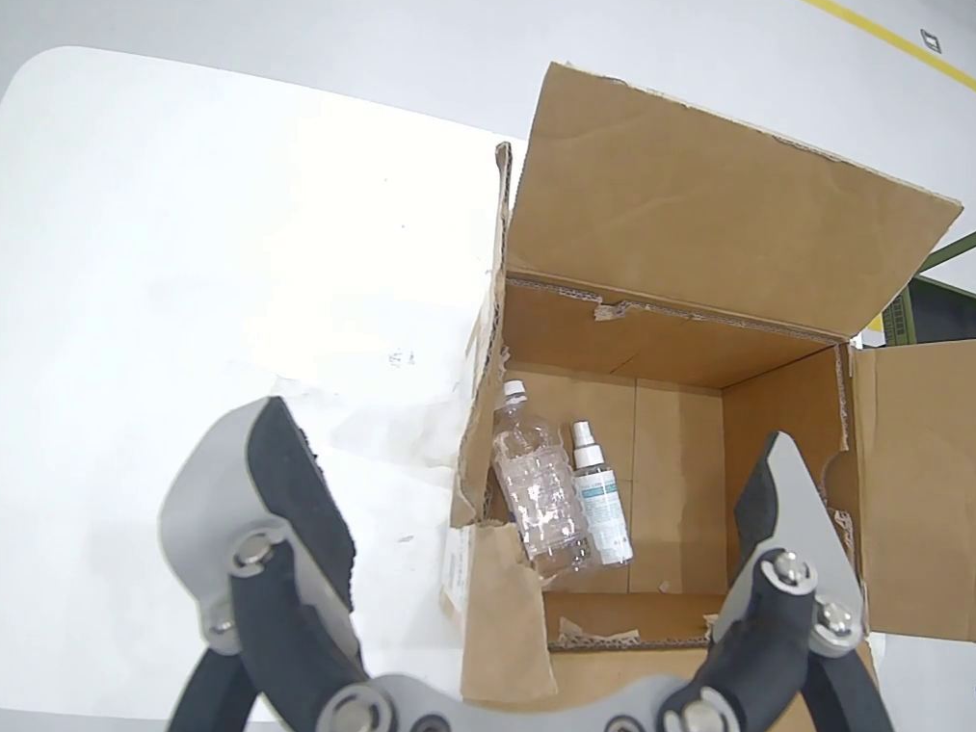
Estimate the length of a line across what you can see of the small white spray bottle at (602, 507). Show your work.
True size ≈ 13.8 cm
Endpoints: (578, 421), (618, 564)
Apparent size = √((618 − 578)² + (564 − 421)²) = 148 px
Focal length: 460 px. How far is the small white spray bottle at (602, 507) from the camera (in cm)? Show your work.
Distance from the camera = focal length × true size / apparent size = 460 × 13.8 / 148 = 42.9 cm
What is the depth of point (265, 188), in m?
0.431
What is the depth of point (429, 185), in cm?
47.8
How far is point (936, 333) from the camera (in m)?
0.939
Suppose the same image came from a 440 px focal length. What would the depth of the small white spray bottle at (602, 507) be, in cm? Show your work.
Distance from the camera = focal length × true size / apparent size = 440 × 13.8 / 148 = 41.0 cm
